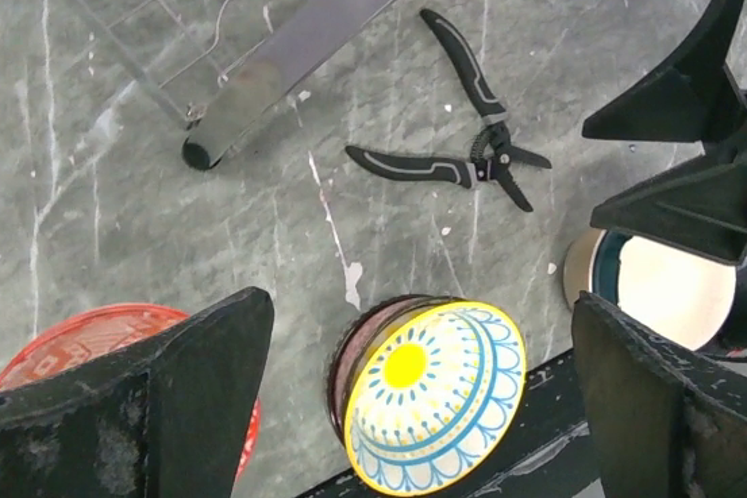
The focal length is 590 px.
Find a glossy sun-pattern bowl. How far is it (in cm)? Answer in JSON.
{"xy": [438, 386], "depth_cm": 38.5}
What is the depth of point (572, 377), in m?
0.50
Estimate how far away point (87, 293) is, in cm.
33.2
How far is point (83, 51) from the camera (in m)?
0.33
